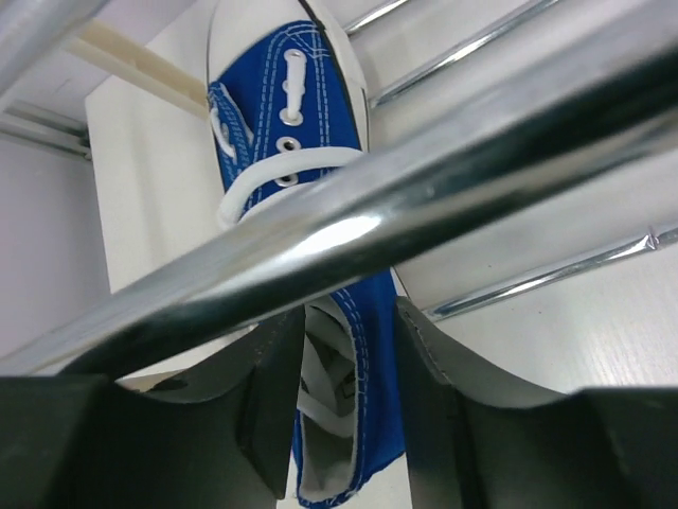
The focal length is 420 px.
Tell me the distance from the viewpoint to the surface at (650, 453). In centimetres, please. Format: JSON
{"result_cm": 3.0}
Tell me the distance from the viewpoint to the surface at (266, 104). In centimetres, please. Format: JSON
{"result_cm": 17.2}
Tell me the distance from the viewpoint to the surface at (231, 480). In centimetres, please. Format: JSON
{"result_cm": 6.5}
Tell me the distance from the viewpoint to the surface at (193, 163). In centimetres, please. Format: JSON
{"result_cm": 32.2}
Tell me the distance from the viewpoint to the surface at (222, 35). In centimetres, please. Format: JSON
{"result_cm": 20.6}
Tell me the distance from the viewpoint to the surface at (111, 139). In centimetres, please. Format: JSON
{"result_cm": 37.9}
